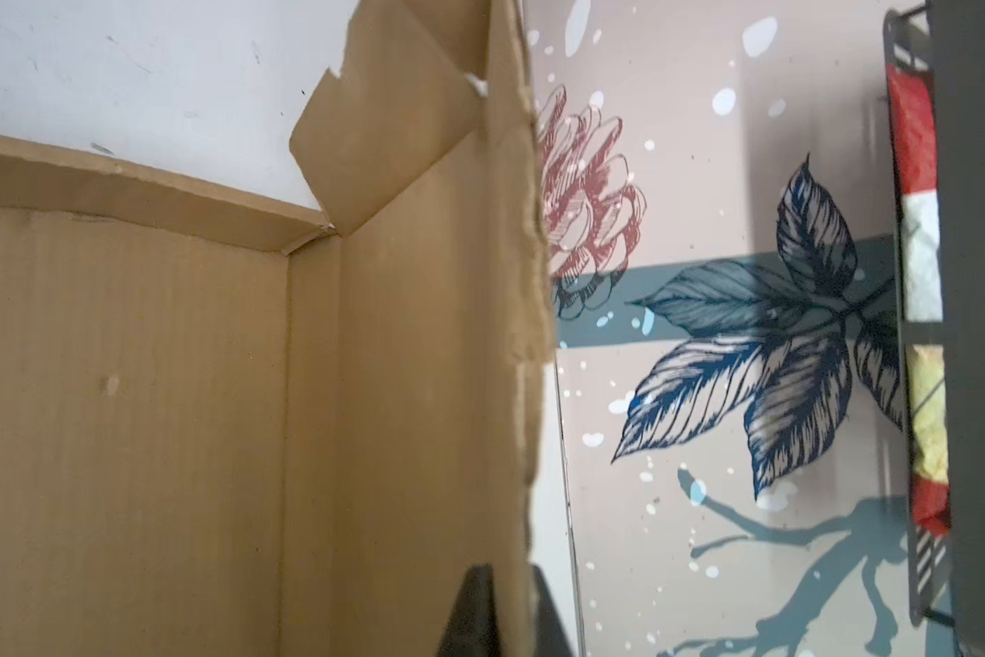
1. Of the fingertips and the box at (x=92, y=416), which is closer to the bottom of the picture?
The fingertips are closer to the bottom edge than the box at (x=92, y=416).
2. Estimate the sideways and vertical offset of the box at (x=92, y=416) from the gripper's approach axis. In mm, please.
Shift 157 millimetres left and 25 millimetres down.
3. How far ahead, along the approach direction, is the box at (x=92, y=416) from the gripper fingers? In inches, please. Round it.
Roughly 3 inches ahead of the tips.
